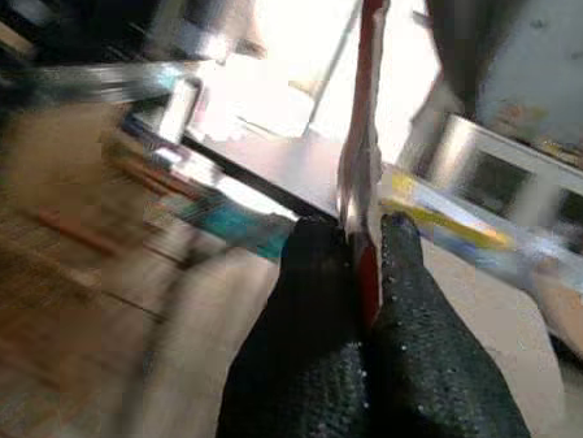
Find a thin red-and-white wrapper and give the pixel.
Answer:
(364, 141)

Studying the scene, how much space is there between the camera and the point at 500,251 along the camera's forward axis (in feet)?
2.54

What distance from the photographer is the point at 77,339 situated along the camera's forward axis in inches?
36.11

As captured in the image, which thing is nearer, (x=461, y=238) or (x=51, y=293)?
(x=461, y=238)

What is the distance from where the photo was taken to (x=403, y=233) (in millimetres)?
89

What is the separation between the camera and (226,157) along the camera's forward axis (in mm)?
786

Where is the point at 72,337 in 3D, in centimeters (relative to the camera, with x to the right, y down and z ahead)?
(-37.1, 19.9, 90.7)

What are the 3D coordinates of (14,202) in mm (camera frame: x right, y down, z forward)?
(-476, -30, 918)

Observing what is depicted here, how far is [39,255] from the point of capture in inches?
32.14

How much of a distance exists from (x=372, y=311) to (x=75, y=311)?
873 mm

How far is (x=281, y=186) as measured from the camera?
0.75m

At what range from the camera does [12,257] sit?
81.6cm

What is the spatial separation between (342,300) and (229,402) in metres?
0.02

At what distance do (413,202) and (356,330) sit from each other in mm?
760

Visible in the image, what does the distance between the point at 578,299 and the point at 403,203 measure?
0.28 m

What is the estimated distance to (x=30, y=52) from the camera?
913 mm
